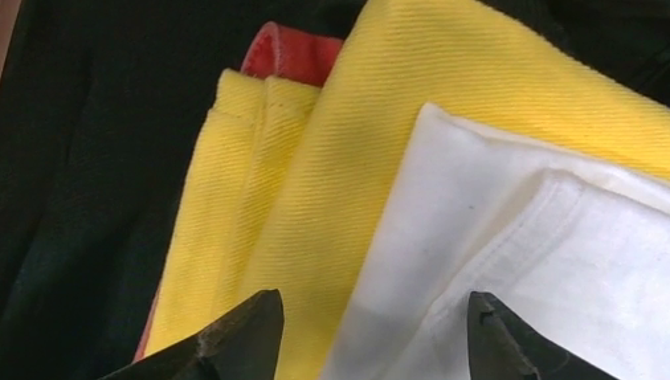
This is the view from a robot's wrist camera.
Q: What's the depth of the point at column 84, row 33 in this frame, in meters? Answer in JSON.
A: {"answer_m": 0.167}
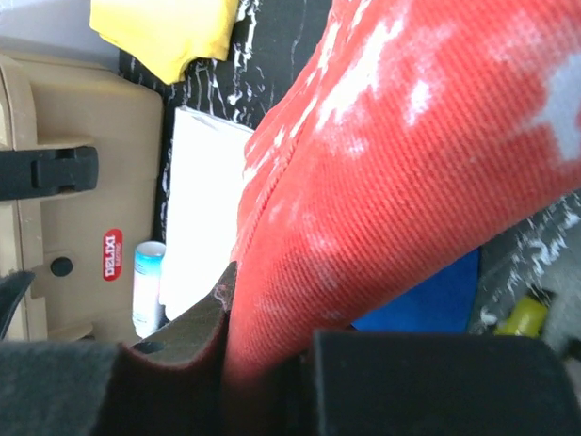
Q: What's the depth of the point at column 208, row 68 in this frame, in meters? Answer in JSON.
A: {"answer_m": 0.431}
